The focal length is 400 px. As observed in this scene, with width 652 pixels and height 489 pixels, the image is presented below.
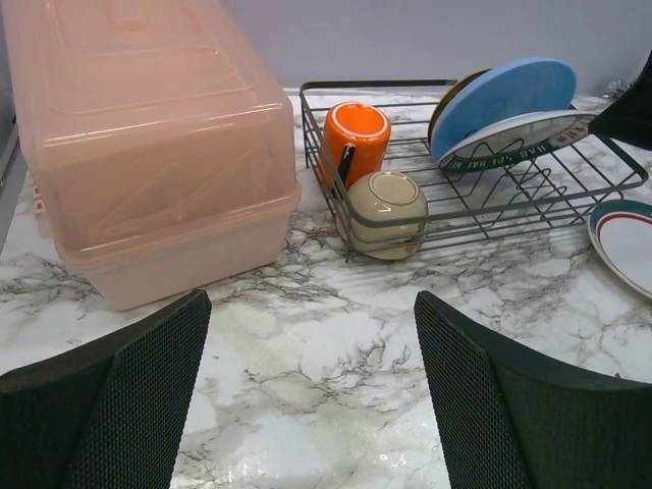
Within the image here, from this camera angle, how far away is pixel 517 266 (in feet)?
1.717

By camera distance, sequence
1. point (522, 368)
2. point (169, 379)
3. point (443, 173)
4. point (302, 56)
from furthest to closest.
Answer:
point (302, 56), point (443, 173), point (169, 379), point (522, 368)

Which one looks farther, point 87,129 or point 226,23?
point 226,23

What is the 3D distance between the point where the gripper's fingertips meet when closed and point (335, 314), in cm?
29.8

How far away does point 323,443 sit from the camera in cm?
35.9

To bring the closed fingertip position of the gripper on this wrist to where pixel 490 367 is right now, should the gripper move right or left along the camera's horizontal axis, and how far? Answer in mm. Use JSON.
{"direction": "right", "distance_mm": 40}

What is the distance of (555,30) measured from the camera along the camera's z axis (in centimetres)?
73.6

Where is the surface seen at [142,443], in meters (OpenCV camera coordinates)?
(-0.046, 0.048, 0.097)

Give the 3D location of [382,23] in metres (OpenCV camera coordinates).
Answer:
(0.090, -0.378, 0.664)

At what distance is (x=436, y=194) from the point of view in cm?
58.7

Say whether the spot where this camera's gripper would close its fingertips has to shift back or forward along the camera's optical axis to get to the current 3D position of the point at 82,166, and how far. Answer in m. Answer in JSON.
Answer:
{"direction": "forward", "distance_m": 0.121}

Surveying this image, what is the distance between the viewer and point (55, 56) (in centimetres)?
30.7

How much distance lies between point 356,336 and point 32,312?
1.084 feet

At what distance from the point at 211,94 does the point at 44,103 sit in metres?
0.113

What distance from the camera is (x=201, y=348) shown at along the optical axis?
140mm

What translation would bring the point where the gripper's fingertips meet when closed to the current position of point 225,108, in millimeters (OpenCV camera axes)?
(-73, -127, 156)

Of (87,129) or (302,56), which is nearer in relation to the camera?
(87,129)

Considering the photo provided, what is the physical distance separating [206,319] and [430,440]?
308 mm

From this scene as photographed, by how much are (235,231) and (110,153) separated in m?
0.131

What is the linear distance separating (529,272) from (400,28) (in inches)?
18.04

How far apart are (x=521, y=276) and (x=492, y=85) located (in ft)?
0.791

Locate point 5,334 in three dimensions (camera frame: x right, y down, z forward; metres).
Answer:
(-0.311, 0.082, 0.379)

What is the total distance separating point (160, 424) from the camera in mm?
107

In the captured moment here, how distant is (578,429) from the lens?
0.176 ft

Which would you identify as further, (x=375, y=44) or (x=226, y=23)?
(x=375, y=44)

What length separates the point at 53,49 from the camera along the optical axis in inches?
12.31

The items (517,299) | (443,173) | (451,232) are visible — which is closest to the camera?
(517,299)
